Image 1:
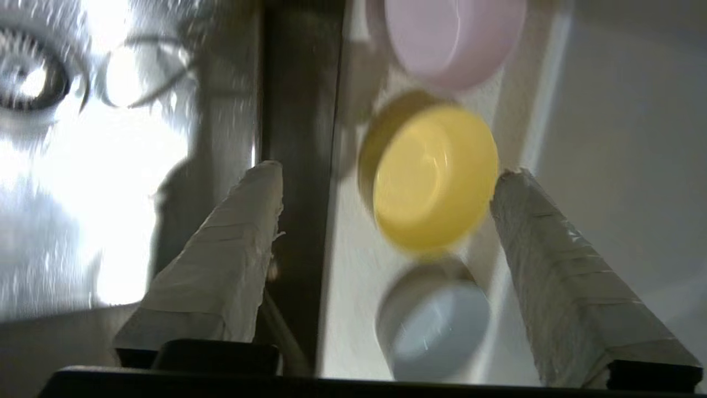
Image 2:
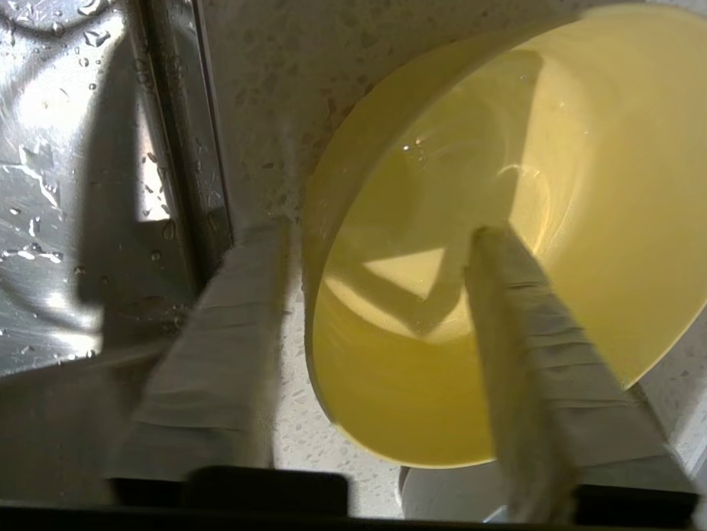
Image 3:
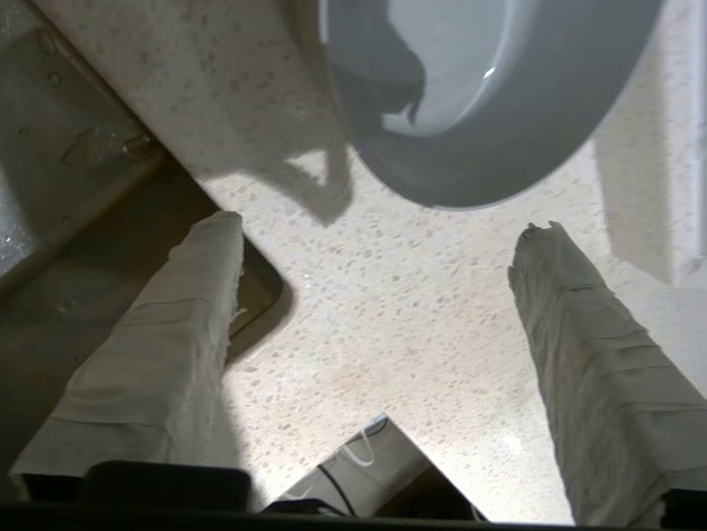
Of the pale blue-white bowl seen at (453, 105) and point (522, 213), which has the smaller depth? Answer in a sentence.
The pale blue-white bowl seen at (453, 105) is nearer the lens.

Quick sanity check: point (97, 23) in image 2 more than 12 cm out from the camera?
Yes

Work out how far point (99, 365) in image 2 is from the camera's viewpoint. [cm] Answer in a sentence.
That's 35.8 cm.

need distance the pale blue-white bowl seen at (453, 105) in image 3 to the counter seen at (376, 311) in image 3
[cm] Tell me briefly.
About 10.2 cm.

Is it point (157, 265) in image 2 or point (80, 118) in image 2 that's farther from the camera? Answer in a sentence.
Point (157, 265) in image 2 is the more distant one.

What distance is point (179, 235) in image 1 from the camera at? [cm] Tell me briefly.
Approximately 46.3 cm.

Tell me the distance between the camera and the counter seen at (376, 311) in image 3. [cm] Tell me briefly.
Depth: 24.4 cm.

